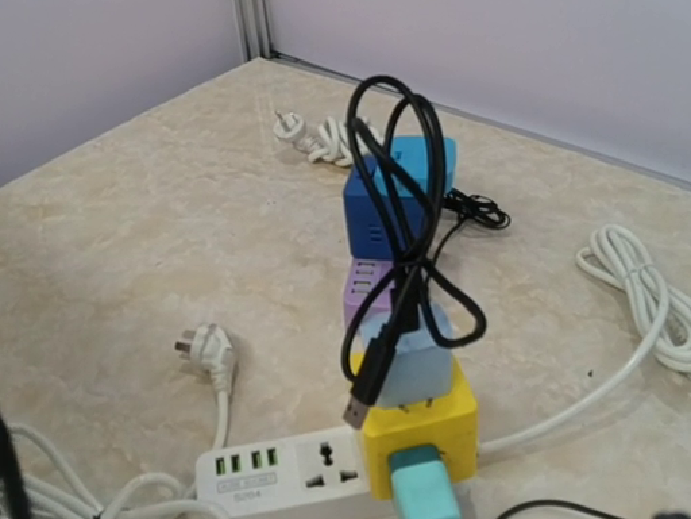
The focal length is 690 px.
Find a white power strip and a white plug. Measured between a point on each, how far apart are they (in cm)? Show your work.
White power strip: at (307, 480), depth ≈ 37.6 cm
White plug: at (207, 346), depth ≈ 47.7 cm
Difference across the image ≈ 9.2 cm
Depth difference = 47.7 − 37.6 = 10.1 cm
Distance = √(difference across the image² + depth difference²) = √(9.2² + 10.1²) = 13.7 cm
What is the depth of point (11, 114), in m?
0.77
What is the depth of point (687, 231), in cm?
56.5
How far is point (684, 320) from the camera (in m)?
0.43
